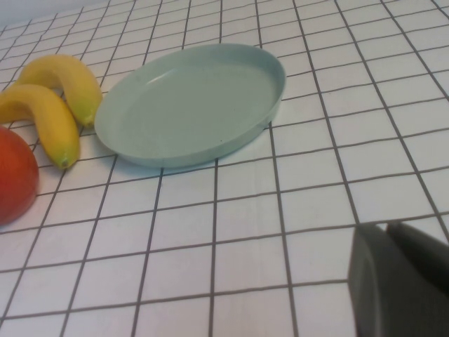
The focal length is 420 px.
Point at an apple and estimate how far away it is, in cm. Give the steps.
Position in the image: (19, 172)
Opposite edges: (19, 136), (19, 216)
Span in pixels = 216 - 136 = 80 px
Actual span ≈ 7.1 cm
Distance = focal length * actual span / span in pixels = 420 * 7.1 / 80 = 37.3 cm
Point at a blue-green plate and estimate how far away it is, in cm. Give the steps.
Position in the image: (198, 102)
Opposite edges: (96, 133), (285, 80)
Span in pixels = sqrt((285 - 96)^2 + (133 - 80)^2) = 196 px
Actual span ≈ 18.8 cm
Distance = focal length * actual span / span in pixels = 420 * 18.8 / 196 = 40.3 cm
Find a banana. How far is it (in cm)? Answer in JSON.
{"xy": [33, 102], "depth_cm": 42.6}
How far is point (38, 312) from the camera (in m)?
0.29
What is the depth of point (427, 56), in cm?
42.7
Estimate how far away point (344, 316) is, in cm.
24.0
